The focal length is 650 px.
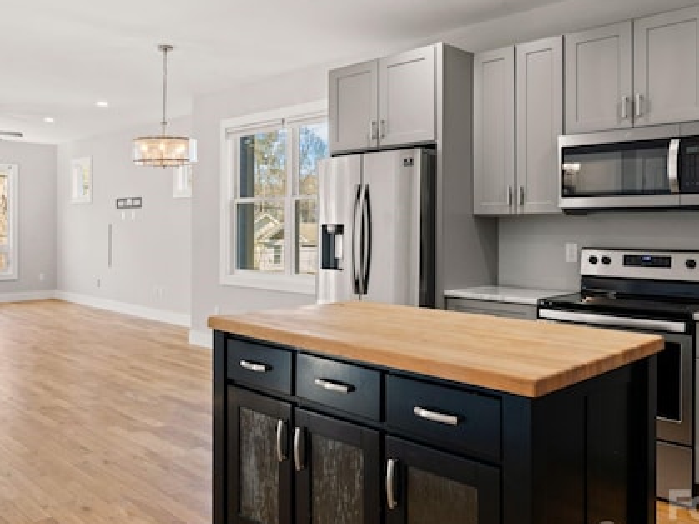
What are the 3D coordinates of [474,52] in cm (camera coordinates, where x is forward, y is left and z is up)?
(447, -85, 143)

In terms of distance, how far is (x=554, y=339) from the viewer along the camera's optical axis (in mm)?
2113

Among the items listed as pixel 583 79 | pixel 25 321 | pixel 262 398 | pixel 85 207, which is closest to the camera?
pixel 262 398

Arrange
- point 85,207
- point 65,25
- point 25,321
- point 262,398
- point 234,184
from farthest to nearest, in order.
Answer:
1. point 85,207
2. point 25,321
3. point 234,184
4. point 65,25
5. point 262,398

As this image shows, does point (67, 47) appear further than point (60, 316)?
No

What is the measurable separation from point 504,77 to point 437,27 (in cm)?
78

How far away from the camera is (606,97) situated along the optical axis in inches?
142

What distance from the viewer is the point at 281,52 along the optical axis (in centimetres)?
514

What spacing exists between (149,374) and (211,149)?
2395 mm

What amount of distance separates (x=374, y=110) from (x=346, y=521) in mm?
2927

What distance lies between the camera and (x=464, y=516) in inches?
71.0

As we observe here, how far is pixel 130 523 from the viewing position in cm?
283

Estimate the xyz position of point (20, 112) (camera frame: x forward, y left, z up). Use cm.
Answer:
(771, 404, 183)

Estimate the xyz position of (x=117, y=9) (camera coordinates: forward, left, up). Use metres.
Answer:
(4.05, 1.49, 1.63)

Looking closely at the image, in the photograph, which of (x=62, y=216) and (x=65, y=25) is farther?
(x=62, y=216)

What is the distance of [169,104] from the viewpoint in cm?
739

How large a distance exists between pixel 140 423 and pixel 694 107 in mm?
3666

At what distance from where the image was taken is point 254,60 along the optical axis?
5373 mm

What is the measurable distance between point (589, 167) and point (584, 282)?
73 cm

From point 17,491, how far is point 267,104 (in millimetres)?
4011

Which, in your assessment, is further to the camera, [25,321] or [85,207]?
[85,207]

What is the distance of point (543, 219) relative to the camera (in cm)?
421

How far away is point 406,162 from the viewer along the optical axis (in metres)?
4.07
